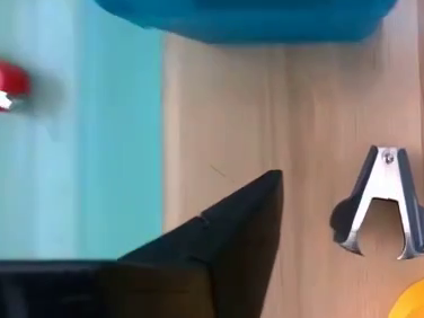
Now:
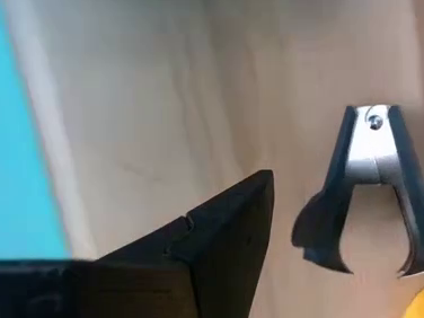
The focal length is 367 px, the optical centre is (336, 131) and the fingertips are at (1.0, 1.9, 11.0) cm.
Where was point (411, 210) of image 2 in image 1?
[406, 216]
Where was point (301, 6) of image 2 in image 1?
[350, 81]
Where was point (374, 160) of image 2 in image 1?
[385, 182]
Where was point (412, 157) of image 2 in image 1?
[410, 182]
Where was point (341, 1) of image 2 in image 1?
[375, 81]
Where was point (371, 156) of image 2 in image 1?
[384, 179]
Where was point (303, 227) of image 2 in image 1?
[337, 217]
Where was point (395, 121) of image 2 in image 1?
[401, 158]
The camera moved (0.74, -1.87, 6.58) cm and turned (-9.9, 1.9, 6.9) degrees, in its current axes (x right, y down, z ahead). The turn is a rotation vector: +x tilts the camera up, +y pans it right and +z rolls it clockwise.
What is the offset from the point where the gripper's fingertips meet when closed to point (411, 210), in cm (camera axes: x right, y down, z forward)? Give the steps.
Same point in image 1: (406, 216)
Lens distortion: small
Corrected for the turn = (406, 216) rotated by (9.9, -1.9, -6.9) degrees = (398, 143)
Disparity in y = 143 − 210 = -67 px
Pixels from centre = 143 − 131 = 12 px
Depth = (focal length × move down − pixels from centre × move ahead) / disparity = (367 × (-1.87) − 12 × 6.58) / (-67) = (-686.29 − 78.96) / (-67) = -765.25 / (-67) = 11.4 cm
Right of the camera = (x − centre x) × depth / focal length = (411 − 336) × 11.4 / 367 = 2.3 cm
Down from the camera = (y − centre y) × depth / focal length = (210 − 131) × 11.4 / 367 = 2.5 cm
From the fingertips = (right, down, depth) − fingertips = (2.3, 2.5, 11.4) − (1.0, 1.9, 11.0) = (1.3, 0.6, 0.4) cm
Would the fingertips close on that exact spot? yes
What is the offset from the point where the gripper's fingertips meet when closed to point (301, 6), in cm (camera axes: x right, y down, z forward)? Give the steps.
Same point in image 1: (350, 81)
Lens distortion: small
Corrected for the turn = (350, 81) rotated by (9.9, -1.9, -6.9) degrees = (328, 14)
Disparity in x = 328 − 301 = 27 px
Pixels from centre = 328 − 336 = -8 px
Depth = (focal length × move right − pixels from centre × move ahead) / disparity = (367 × 0.74 − (-8) × 6.58) / 27 = (271.58 − (-52.64)) / 27 = 324.22 / 27 = 12.0 cm
Right of the camera = (x − centre x) × depth / focal length = (301 − 336) × 12.0 / 367 = -1.1 cm
Down from the camera = (y − centre y) × depth / focal length = (6 − 131) × 12.0 / 367 = -4.1 cm
From the fingertips = (right, down, depth) − fingertips = (-1.1, -4.1, 12.0) − (1.0, 1.9, 11.0) = (-2.1, -6.0, 1.0) cm
Would the fingertips close on that exact spot? no
